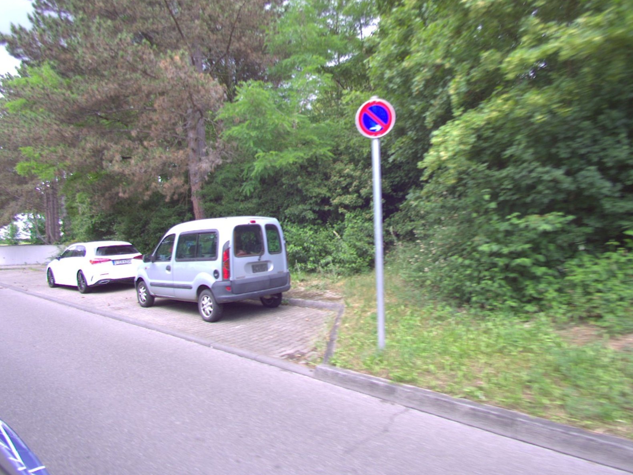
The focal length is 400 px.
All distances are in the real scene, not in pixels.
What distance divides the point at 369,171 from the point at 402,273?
159 inches

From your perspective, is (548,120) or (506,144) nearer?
(548,120)

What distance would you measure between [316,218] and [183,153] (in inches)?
195

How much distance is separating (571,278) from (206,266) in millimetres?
5424

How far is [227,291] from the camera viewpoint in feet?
21.8

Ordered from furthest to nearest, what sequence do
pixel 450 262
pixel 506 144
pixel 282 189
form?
pixel 282 189 → pixel 450 262 → pixel 506 144

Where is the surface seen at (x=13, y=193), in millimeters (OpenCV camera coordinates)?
(-16363, -2320, 21721)

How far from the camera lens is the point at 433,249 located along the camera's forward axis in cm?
809

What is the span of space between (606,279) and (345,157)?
8800 mm

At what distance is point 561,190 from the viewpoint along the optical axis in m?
4.40

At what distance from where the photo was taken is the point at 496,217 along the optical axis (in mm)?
5846

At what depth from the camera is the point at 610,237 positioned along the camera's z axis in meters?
4.57

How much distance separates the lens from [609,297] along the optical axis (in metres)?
4.06

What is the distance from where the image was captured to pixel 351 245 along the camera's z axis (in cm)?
1017

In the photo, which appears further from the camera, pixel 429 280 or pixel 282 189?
pixel 282 189

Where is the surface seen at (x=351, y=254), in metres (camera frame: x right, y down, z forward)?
(0.85, 0.39, 9.65)

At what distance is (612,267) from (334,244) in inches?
269

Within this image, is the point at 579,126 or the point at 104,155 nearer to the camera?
the point at 579,126

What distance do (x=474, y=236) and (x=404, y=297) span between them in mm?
1469

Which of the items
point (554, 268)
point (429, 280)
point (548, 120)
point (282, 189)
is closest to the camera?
point (548, 120)

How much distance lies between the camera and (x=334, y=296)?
8440 millimetres

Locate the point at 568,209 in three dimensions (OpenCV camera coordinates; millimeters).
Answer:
(2975, -324, 4685)

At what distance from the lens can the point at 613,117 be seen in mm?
4063
